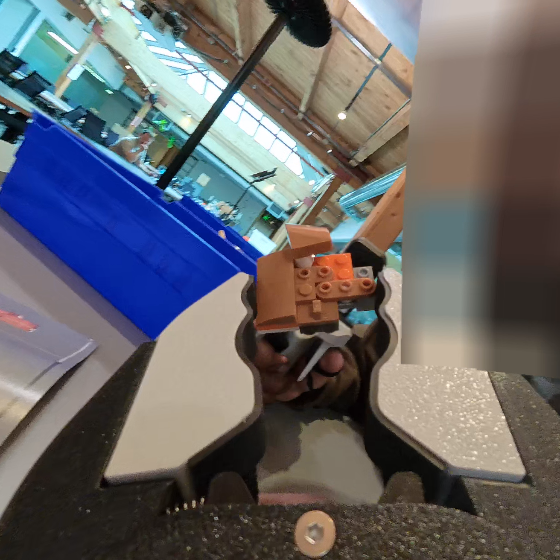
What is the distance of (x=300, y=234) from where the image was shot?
0.137 metres

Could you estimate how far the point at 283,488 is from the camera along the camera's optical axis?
24.1 cm

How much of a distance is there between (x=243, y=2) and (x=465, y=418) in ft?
19.459

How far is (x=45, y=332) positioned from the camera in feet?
0.751

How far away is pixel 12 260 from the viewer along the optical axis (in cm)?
30.7

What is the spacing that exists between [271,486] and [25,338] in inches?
6.84

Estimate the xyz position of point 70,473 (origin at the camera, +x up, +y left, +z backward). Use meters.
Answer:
(-0.035, 0.037, -0.065)

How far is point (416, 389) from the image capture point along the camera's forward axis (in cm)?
7.3

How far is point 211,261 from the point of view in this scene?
30.8 cm

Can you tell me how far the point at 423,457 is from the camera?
60 millimetres

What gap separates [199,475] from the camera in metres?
0.064

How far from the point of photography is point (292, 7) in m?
1.589

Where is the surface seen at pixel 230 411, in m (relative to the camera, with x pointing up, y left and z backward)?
(-0.028, 0.010, -0.073)

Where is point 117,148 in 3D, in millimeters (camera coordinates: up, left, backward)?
(1708, 2088, -4972)

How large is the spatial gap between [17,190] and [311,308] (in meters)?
0.387
